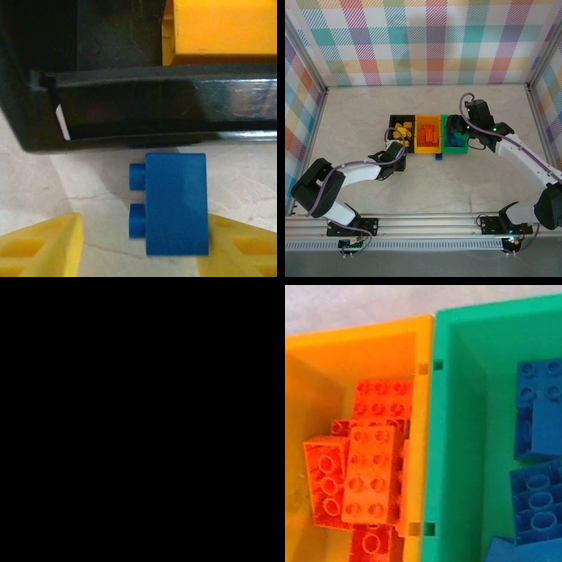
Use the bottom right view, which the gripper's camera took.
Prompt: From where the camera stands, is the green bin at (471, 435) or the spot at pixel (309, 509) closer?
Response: the green bin at (471, 435)

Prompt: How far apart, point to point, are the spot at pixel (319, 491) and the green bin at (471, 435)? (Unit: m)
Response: 0.122 m

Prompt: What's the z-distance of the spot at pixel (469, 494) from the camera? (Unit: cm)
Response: 26.4 cm

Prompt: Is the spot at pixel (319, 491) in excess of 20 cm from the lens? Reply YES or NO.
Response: YES

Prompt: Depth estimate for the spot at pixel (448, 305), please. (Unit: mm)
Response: 348 mm

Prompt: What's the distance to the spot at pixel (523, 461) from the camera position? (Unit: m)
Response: 0.285 m

